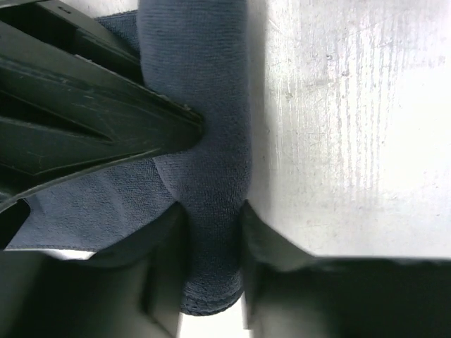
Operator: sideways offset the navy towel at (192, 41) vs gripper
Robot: left by 0.8 cm
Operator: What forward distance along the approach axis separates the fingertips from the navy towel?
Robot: 2.7 cm
